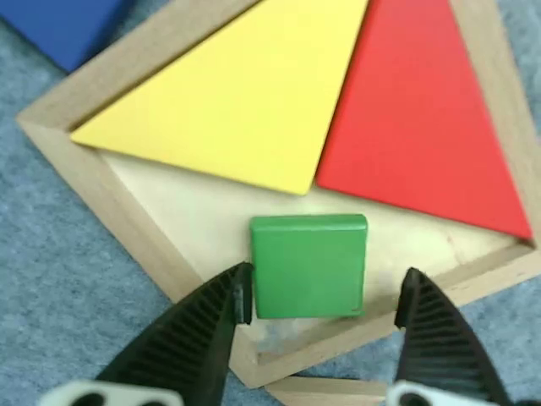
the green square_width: 34 mm
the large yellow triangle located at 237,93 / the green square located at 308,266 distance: 56 mm
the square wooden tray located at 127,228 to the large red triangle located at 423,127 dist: 92 mm
